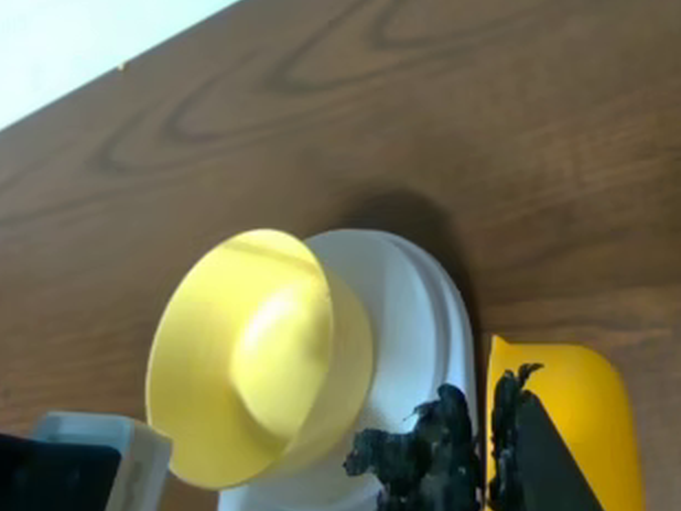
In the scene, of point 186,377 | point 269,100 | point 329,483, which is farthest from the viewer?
point 269,100

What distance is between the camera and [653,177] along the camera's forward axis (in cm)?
32.5

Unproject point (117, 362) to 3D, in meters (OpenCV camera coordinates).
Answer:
(-0.151, 0.073, 0.538)

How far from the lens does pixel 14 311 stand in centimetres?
64.9

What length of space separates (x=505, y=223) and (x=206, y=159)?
268 mm

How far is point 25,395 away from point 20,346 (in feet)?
0.147

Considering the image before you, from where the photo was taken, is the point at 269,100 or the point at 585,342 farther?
the point at 269,100

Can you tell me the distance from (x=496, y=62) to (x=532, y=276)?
0.138m

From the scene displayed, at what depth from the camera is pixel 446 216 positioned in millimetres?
396

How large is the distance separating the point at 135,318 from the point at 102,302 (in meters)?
0.046

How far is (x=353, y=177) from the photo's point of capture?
0.453 m

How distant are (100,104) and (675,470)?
1.911 feet

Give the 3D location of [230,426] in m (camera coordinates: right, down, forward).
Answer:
(-0.053, 0.085, 0.381)

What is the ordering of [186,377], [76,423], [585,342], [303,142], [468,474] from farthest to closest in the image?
1. [303,142]
2. [186,377]
3. [585,342]
4. [76,423]
5. [468,474]

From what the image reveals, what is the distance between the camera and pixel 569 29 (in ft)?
1.260

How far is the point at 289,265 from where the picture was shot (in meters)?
0.366

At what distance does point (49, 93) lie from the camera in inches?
28.68

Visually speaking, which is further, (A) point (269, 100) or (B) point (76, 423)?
(A) point (269, 100)

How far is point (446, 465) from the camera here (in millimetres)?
79

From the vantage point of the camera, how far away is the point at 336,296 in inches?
12.52

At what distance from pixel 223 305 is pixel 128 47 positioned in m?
0.364

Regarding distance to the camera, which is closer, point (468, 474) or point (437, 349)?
point (468, 474)

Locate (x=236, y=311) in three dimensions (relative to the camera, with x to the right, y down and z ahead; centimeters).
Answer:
(-5.2, 2.9, 39.5)
